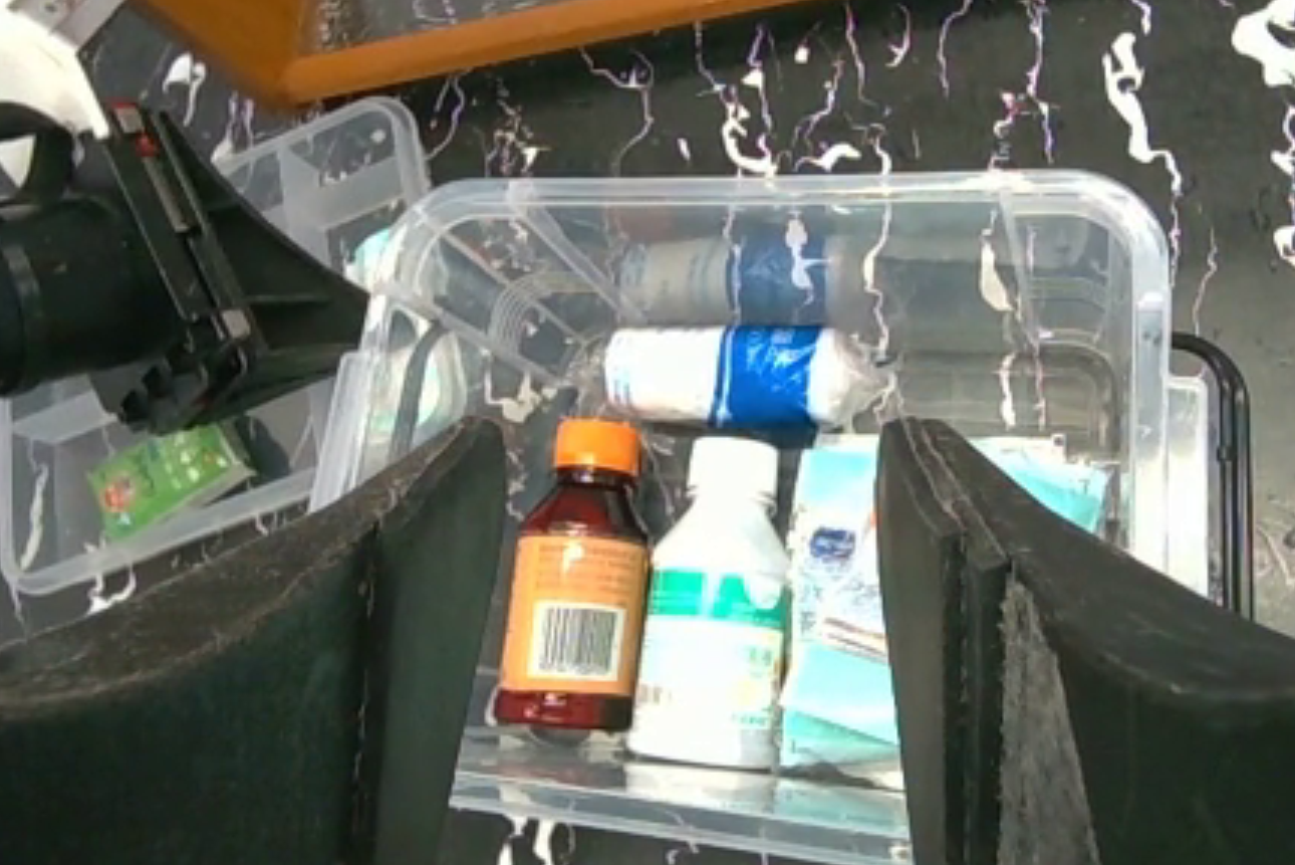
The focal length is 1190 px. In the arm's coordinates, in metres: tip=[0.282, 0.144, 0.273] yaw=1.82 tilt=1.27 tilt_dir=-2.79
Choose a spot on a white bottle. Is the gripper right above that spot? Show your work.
White bottle: pixel (721, 583)
Spot straight below the gripper: (964, 636)
Gap right in the picture: about -0.067 m
Gap up in the picture: about 0.014 m
Picture right, in the arm's axes = (cos(yaw), sin(yaw)) = (cos(1.82), sin(1.82)) = (-0.247, 0.969)
Picture up, in the arm's axes = (-sin(yaw), cos(yaw)) = (-0.969, -0.247)
Move = gap right * picture right + gap up * picture up = -0.067 * (-0.247, 0.969) + 0.014 * (-0.969, -0.247) = (0.003, -0.068) m
Target = tip + move = (0.282, 0.144) + (0.003, -0.068) = (0.285, 0.076) m
Length of the move = sqrt(0.003^2 + (-0.068)^2) = 0.068 m
Lined up (within 0.02 m)? 0.068 >= 0.02, so no
